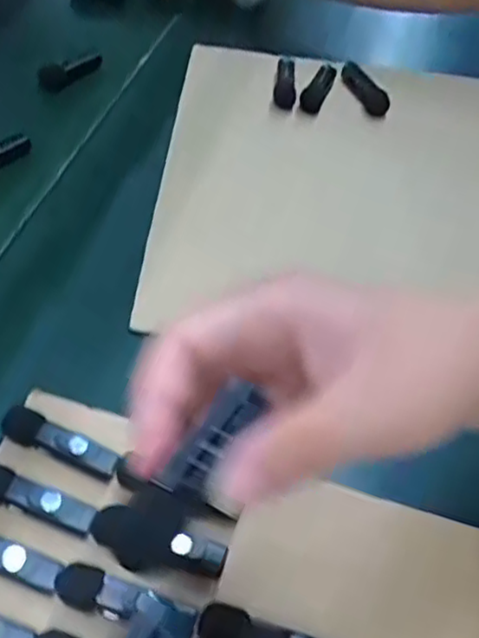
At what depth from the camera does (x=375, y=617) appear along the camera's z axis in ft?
1.104

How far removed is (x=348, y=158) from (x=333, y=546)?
0.388 m

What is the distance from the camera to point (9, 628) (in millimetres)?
286

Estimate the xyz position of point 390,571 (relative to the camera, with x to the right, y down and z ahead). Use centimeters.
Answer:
(7.2, 12.2, 33.5)

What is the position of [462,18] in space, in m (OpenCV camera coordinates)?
(0.189, -0.255, 0.616)

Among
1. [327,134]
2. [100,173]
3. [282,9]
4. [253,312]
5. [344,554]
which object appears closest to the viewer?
[253,312]

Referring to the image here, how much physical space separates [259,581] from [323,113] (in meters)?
0.415

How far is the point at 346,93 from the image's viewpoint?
0.617 metres

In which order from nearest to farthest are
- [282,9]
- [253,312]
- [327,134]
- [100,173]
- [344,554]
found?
[253,312] < [344,554] < [100,173] < [327,134] < [282,9]

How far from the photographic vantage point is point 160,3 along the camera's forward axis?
2.390 ft

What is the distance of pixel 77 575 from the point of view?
1.009 ft

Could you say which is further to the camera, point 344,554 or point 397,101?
point 397,101

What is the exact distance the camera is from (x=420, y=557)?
0.331 m

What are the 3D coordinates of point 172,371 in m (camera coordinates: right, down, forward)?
(-0.020, 0.016, 0.203)

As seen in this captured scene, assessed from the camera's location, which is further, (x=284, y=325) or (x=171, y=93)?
(x=171, y=93)

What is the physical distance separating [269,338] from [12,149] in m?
0.379

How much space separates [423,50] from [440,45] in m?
0.024

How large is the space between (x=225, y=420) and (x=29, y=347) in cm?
22.3

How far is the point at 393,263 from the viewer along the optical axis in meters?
0.722

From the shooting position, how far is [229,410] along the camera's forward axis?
0.680 feet

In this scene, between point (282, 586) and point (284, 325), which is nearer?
point (284, 325)

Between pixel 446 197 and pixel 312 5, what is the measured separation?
0.233 metres

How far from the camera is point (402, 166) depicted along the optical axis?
0.625m
